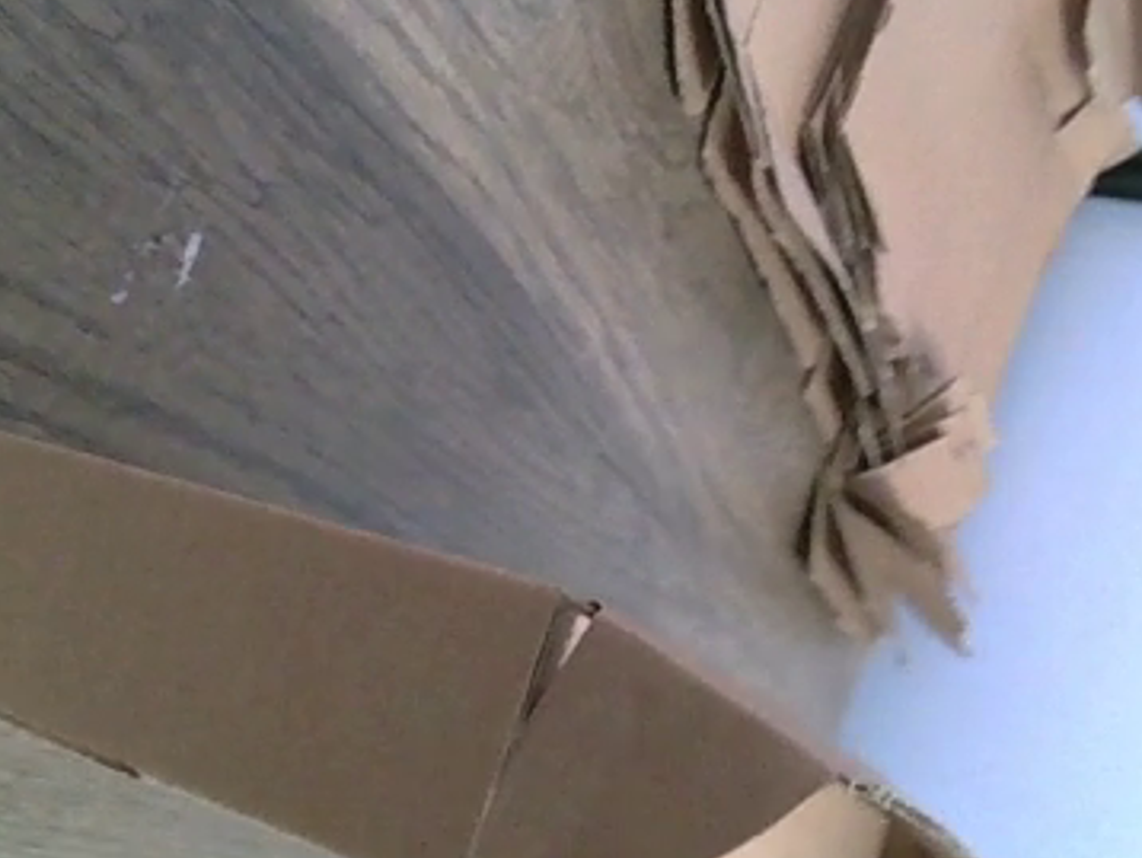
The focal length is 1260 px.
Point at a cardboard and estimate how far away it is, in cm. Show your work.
Location: (416, 709)
Edge pixels: (286, 830), (401, 546)
Apparent size = sqrt((401 - 286)^2 + (830 - 546)^2) = 306 px
Actual size: about 3.0 cm
Depth = focal length * actual size / apparent size = 1260 * 3.0 / 306 = 12.4 cm
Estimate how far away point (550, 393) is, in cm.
36.9
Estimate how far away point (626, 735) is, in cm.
11.3
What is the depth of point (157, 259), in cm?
23.3
